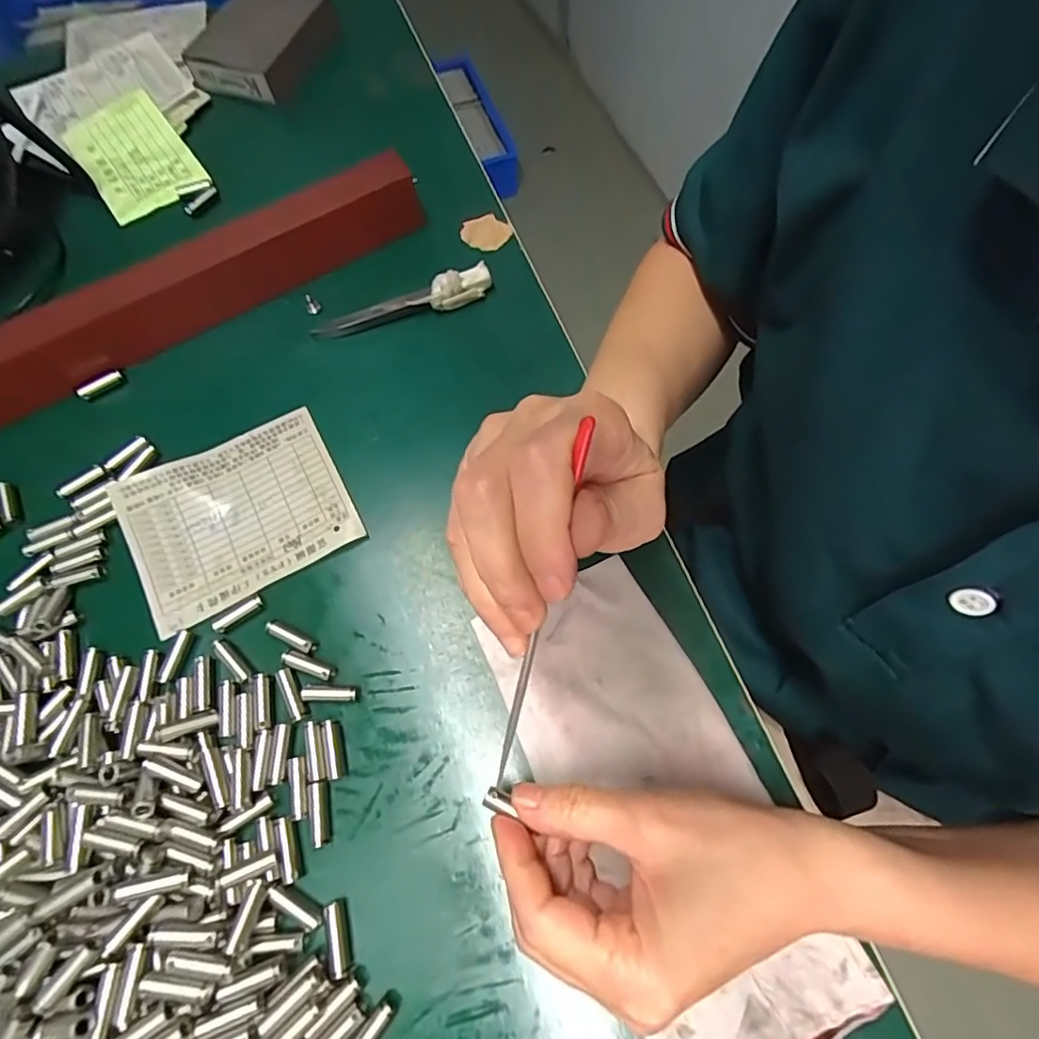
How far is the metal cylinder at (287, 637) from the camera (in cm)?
27.5
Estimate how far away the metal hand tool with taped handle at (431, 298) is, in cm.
33.9
